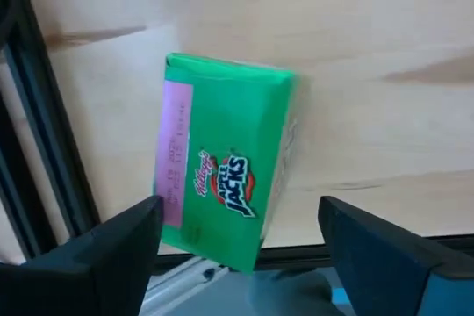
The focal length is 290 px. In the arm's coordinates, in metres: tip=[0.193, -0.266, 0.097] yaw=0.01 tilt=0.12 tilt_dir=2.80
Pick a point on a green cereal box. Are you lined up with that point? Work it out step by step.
Green cereal box: at (222, 162)
Where the gripper would land: (246, 210)
Offset right in the image ≈ -0.008 m
Offset up in the image ≈ 0.021 m
Image right, in the arm's axes = (cos(yaw), sin(yaw)) = (cos(0.01), sin(0.01)) = (1.000, 0.010)
Image up, in the arm's axes = (-sin(yaw), cos(yaw)) = (-0.010, 1.000)
Move = offset right * image right + offset up * image up = -0.008 * (1.000, 0.010) + 0.021 * (-0.010, 1.000) = (-0.008, 0.021) m
Target = tip + move = (0.193, -0.266) + (-0.008, 0.021) = (0.185, -0.245) m
Distance to move = sqrt((-0.008)^2 + 0.021^2) = 0.022 m
Lined up (within 0.02 m)? 0.022 >= 0.02, so no
